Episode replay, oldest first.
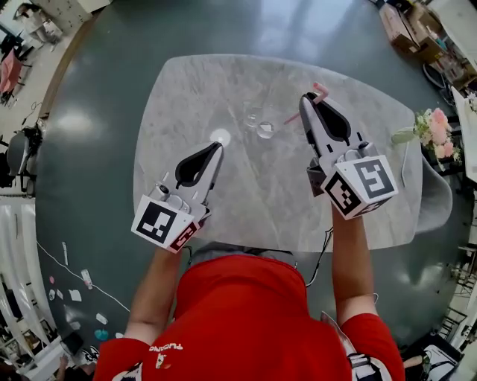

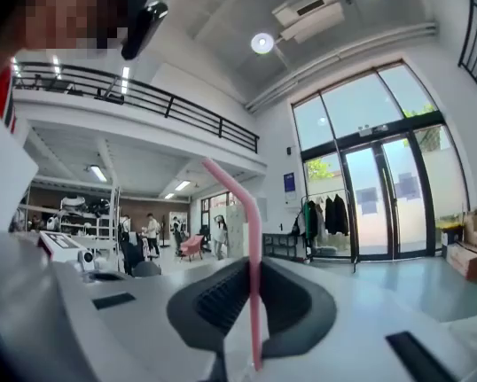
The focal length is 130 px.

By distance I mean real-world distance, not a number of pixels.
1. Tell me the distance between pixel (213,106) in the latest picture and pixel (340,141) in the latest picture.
~3.27 metres
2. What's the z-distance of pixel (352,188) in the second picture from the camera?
~2.15 metres
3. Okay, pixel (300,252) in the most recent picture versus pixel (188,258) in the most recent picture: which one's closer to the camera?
pixel (300,252) in the most recent picture
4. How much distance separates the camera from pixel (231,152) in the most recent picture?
~3.01 metres
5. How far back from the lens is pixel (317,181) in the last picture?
~2.78 metres
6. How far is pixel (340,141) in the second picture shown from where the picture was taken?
~2.37 metres
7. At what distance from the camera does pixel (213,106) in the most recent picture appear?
~3.22 metres
